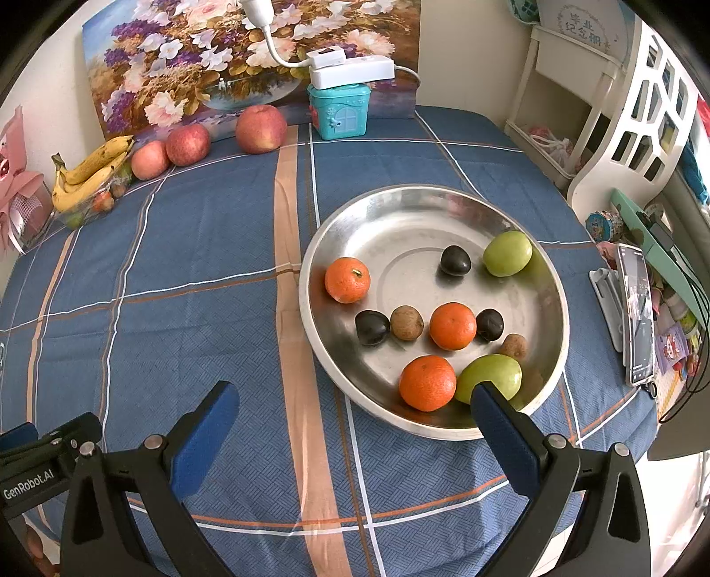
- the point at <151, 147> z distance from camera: 292 mm.
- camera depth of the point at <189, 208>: 281 mm.
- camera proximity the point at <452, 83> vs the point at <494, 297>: The point at <494, 297>.
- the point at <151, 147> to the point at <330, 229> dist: 366 mm.
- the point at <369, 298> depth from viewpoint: 227 mm.
